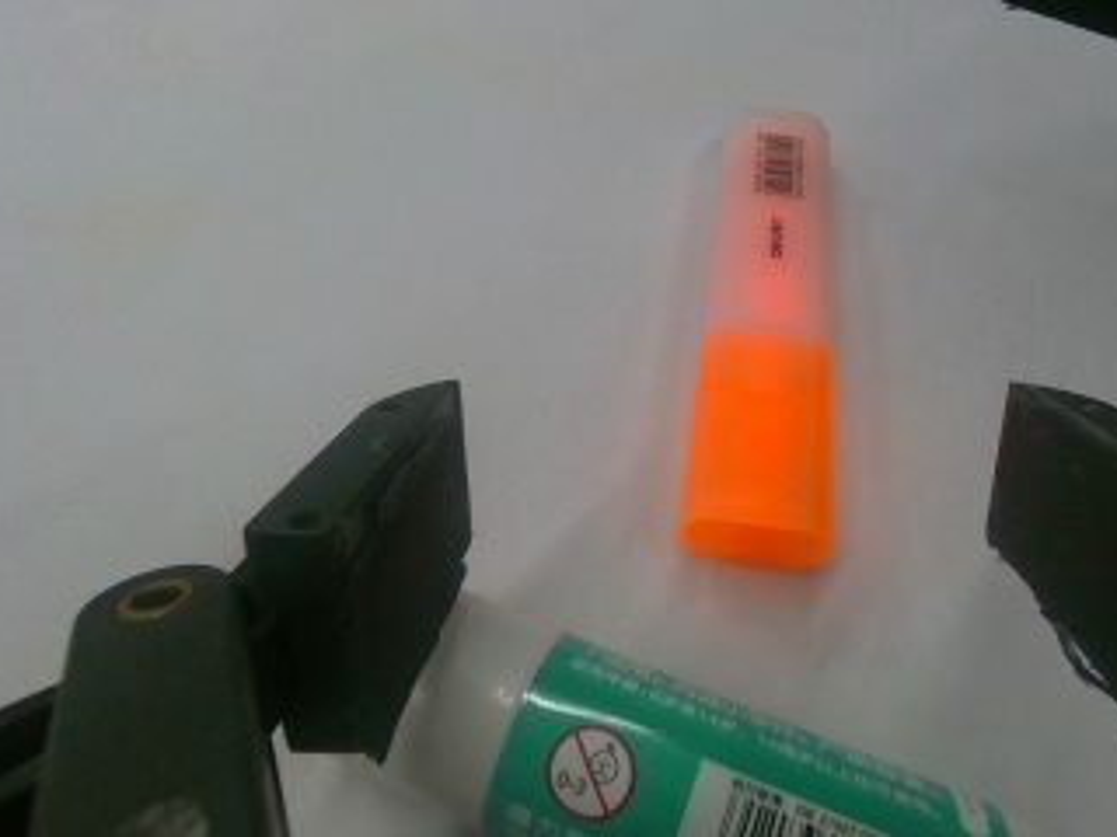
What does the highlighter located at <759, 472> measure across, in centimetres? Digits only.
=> 2
